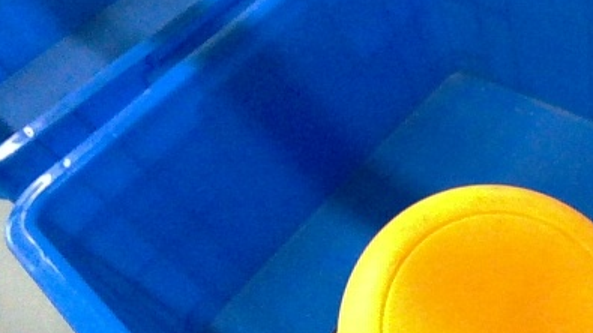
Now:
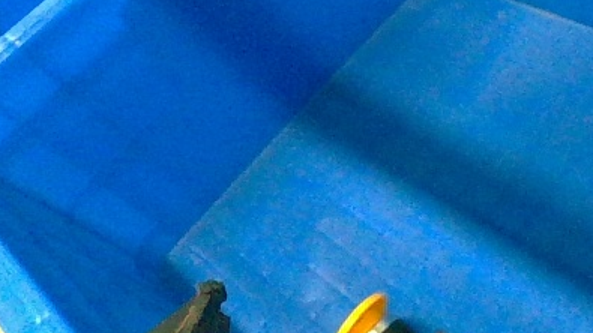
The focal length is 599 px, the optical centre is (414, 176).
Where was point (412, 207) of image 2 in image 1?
hidden
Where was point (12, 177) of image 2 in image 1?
[93, 250]
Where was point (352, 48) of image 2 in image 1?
[383, 136]
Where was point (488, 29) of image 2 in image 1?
[507, 122]
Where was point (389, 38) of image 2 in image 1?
[417, 127]
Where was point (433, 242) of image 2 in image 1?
hidden
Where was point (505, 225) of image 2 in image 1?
hidden
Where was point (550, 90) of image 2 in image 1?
[563, 179]
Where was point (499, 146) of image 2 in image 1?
hidden
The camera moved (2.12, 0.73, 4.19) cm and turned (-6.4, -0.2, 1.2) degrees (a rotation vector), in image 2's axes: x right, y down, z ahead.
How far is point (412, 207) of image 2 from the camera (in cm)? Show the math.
Same point in image 1: hidden, so can't triangulate
Depth ≈ 36.3 cm
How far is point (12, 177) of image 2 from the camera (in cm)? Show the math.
Same point in image 1: (93, 250)
Lens distortion: small
Without the rotation = (93, 250) rotated by (6.4, 0.2, -1.2) degrees = (99, 189)
Parallax in x = 99 − 12 = 87 px
Pixels from centre = 99 − 414 = -315 px
Depth = (focal length × move right − pixels from centre × move ahead) / parallax = (599 × 2.12 − (-315) × 4.19) / 87 = (1269.88 − (-1319.85)) / 87 = 2589.73 / 87 = 29.8 cm
